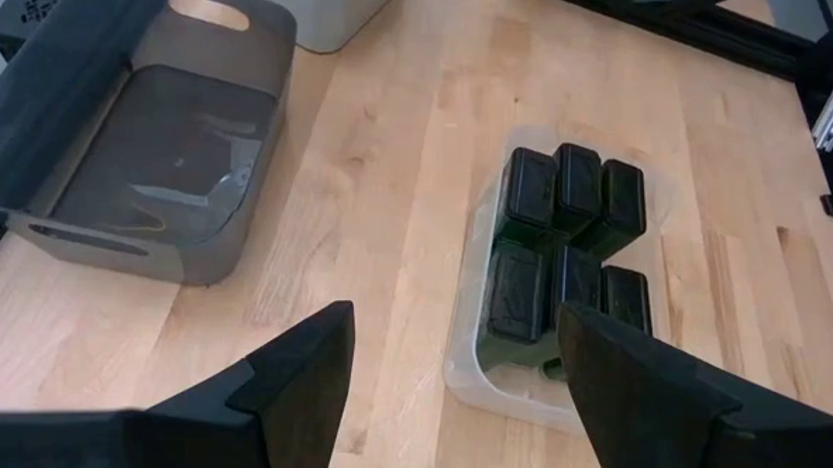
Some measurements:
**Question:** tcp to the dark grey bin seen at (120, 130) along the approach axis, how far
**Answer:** 0.248 m

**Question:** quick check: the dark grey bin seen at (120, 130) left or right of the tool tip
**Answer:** Left

